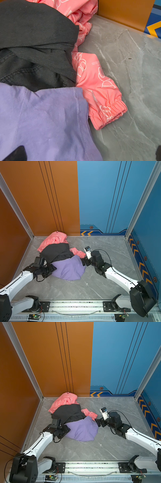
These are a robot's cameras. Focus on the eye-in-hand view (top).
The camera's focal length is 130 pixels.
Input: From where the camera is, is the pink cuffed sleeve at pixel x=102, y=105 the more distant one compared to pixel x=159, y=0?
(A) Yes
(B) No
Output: (B)
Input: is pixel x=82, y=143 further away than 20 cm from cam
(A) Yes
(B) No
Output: (A)
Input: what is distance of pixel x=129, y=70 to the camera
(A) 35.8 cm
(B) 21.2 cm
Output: (A)
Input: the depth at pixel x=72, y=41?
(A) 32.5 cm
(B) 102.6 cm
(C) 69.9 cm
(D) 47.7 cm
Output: (A)
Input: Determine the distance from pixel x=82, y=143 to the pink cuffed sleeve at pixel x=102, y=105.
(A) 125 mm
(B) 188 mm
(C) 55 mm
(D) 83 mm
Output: (D)
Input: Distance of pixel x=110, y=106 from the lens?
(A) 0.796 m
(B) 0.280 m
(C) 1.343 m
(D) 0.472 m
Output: (B)
